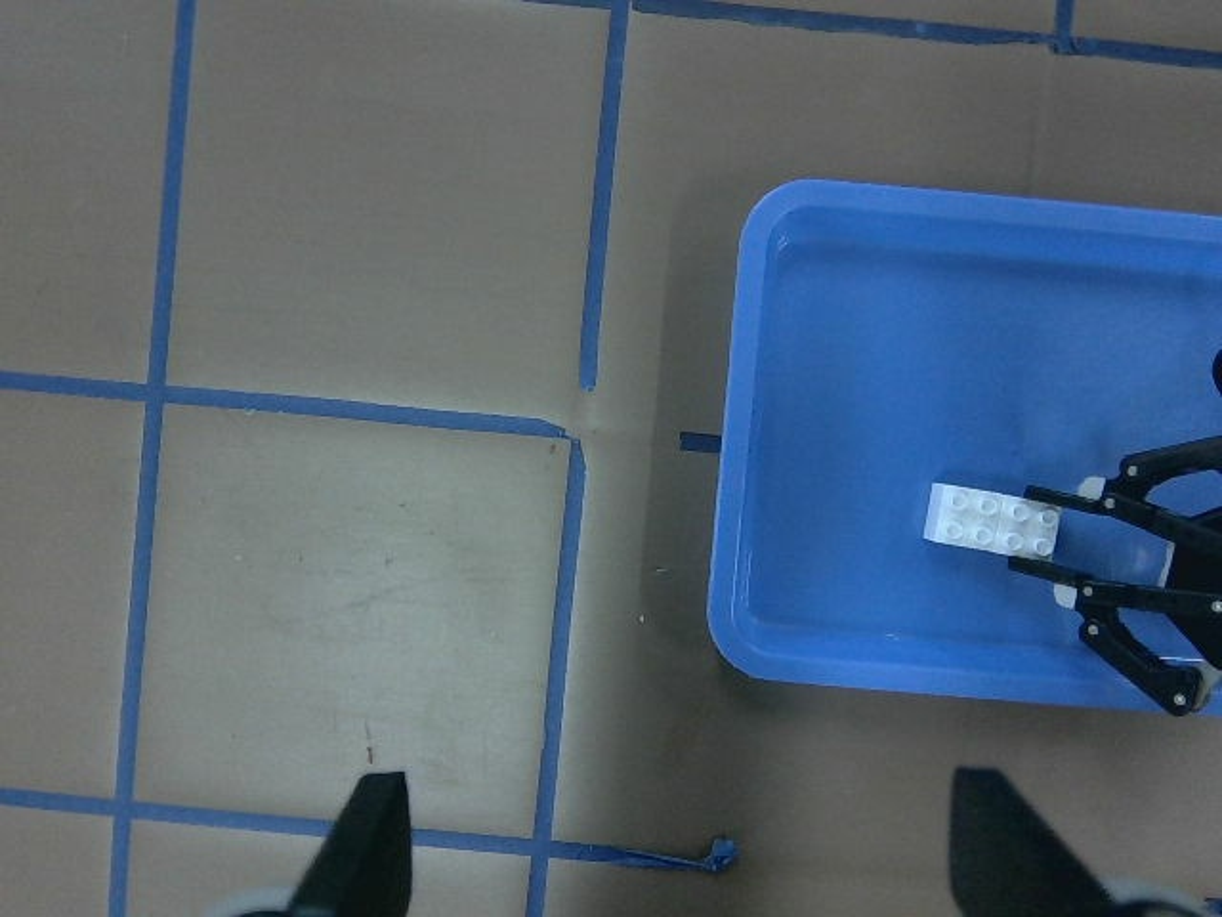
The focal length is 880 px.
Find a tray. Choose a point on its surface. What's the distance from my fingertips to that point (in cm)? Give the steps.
Where the fingertips would meet: pixel (684, 779), depth ~ 16.0 cm
Tray: pixel (982, 342), depth ~ 49.5 cm
Forward = object depth - fingertip depth = 49.5 - 16.0 = 33.5 cm
Right of the fingertips ~ 19.2 cm
Down from the fingertips ~ -12.3 cm
Total distance = sqrt(forward**2 + right**2 + down**2) = sqrt(33.5**2 + 19.2**2 + (-12.3)**2) = 40.5 cm
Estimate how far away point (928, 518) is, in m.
0.492
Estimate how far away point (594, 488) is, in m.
0.502
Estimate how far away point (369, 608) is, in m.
0.507
